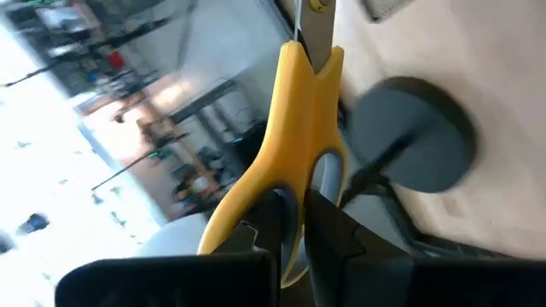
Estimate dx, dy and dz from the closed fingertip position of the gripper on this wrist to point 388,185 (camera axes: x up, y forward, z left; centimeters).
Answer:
(-2.8, 33.1, -17.2)

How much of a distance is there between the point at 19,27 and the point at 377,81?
166.01 inches

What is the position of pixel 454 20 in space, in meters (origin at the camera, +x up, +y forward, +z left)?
(0.116, 0.233, -0.153)

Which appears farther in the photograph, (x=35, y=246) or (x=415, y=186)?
(x=35, y=246)

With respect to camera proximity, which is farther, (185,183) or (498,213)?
(185,183)

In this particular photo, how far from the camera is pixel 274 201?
9.0 cm

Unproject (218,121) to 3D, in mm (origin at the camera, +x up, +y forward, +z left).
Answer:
(383, 3046, 617)

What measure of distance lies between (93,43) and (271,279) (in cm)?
403.5

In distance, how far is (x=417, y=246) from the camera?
45.1 cm

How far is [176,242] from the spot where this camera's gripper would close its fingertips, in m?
0.16

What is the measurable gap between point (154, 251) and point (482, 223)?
0.38 m

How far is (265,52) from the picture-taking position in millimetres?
2218

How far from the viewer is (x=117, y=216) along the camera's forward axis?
3187 mm

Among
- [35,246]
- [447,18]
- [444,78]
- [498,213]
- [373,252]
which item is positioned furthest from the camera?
[35,246]

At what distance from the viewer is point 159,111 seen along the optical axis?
3.50m

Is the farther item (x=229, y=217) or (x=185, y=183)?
(x=185, y=183)

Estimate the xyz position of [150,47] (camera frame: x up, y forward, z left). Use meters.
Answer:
(1.371, 3.450, 1.563)

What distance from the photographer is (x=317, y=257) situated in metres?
0.08

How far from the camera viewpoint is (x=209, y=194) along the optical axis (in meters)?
3.23

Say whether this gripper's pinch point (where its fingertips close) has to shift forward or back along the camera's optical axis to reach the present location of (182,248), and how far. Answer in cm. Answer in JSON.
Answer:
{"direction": "forward", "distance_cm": 10.8}

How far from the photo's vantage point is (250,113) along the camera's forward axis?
10.108 feet

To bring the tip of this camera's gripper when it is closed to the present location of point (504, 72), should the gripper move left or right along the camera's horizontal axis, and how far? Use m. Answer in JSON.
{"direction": "right", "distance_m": 0.181}

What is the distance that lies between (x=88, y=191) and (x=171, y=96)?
1.49 meters

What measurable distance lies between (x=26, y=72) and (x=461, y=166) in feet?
13.84

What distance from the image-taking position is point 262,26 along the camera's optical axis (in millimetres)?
2034

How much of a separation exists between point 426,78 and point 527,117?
91 mm

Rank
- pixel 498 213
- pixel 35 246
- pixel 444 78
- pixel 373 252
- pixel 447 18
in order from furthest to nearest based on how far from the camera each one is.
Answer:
pixel 35 246 > pixel 498 213 > pixel 444 78 > pixel 447 18 > pixel 373 252
